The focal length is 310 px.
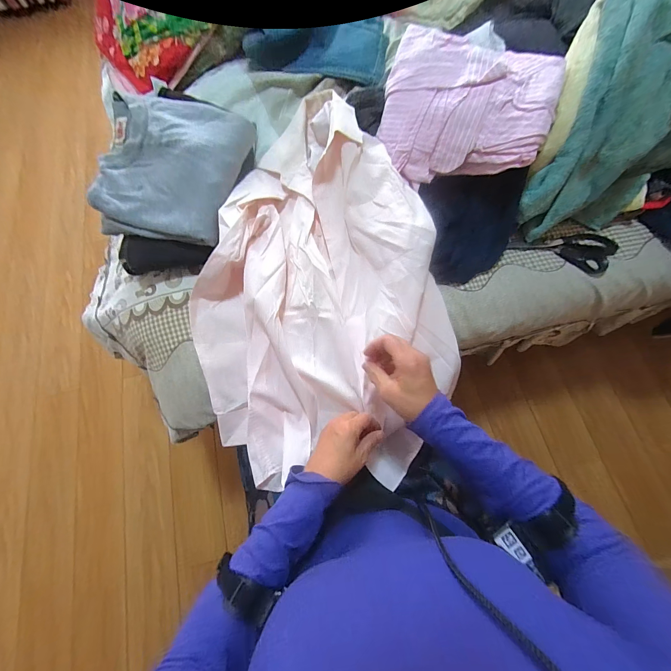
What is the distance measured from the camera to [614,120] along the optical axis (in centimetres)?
46.4

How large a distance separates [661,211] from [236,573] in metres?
0.905

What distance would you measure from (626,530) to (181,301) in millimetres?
1299

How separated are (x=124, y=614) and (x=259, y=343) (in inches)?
36.22

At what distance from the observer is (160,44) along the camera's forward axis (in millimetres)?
637

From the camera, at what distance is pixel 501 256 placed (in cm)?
58.5

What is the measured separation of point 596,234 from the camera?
597 millimetres

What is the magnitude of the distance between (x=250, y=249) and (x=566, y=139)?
1.764ft

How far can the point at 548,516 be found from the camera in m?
0.338

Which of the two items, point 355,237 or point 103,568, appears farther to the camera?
point 103,568

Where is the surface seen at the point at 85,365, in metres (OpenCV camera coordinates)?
(-0.835, 0.102, 1.023)

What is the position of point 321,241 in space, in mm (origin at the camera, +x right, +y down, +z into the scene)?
(-26, -178, 577)

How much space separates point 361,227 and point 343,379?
27.0cm

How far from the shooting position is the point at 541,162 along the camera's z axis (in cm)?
50.8

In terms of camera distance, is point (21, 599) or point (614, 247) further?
point (21, 599)

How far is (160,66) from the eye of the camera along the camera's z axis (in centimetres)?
64.7

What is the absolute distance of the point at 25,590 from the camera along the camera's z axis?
0.867 m

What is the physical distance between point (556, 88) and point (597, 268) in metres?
0.311

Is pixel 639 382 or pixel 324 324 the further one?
pixel 639 382

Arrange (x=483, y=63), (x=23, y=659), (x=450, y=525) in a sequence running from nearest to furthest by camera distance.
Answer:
(x=450, y=525), (x=483, y=63), (x=23, y=659)

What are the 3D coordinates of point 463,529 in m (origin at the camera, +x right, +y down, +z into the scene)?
(0.184, 0.279, 0.440)

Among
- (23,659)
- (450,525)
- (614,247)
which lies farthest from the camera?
(23,659)

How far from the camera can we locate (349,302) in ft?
1.773
